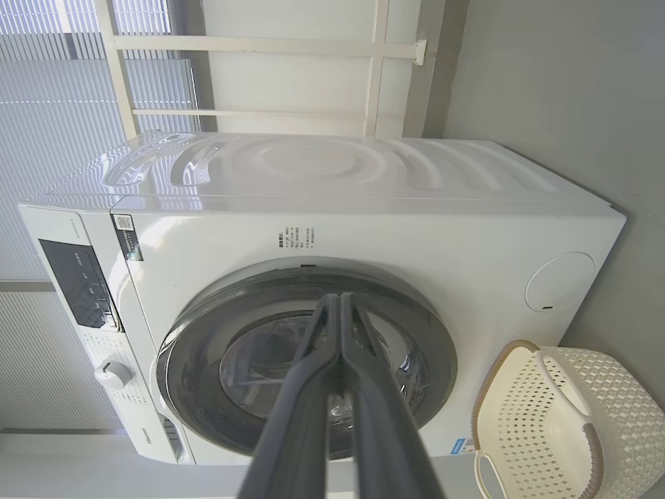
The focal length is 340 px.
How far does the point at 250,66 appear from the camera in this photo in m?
1.014

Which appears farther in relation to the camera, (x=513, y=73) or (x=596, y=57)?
(x=513, y=73)

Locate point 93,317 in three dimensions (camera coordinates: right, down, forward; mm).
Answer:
(-341, 98, 477)

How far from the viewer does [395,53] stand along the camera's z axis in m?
1.013

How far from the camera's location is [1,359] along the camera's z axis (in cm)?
152.3

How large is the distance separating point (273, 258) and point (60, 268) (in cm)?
27.6

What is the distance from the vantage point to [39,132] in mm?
1066

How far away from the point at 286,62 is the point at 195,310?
872 millimetres

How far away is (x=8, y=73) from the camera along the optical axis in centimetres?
97.3

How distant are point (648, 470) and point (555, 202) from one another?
325 millimetres

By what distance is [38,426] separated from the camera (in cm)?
178.3

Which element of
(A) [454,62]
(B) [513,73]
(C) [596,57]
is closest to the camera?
(C) [596,57]

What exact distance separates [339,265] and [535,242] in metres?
0.261

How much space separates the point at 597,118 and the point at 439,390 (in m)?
0.492

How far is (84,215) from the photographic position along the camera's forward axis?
387 millimetres

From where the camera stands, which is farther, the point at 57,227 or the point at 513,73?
the point at 513,73

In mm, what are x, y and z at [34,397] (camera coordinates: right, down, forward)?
(-1528, 759, 1672)

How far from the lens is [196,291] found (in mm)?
451

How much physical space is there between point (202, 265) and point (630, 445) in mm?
516

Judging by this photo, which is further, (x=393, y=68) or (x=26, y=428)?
(x=26, y=428)

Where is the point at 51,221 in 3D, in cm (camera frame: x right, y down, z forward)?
(-33.3, -3.3, 39.3)

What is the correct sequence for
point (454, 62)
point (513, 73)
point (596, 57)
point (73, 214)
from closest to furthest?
point (73, 214) < point (596, 57) < point (513, 73) < point (454, 62)

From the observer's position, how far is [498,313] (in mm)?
520
